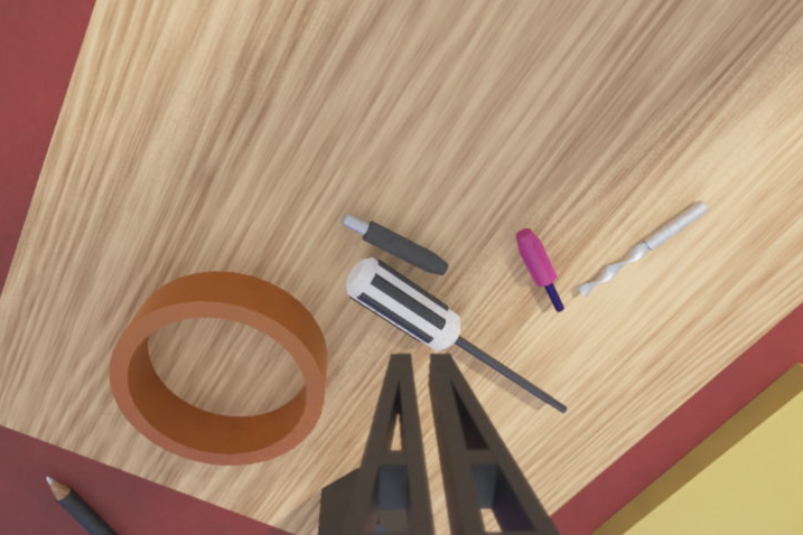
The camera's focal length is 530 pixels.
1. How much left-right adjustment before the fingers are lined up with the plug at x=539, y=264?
Right 2.3 inches
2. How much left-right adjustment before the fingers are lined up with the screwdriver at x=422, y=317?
Right 0.5 inches
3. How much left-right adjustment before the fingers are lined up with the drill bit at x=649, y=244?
Right 4.1 inches
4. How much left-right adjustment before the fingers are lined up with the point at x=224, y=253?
Left 2.7 inches
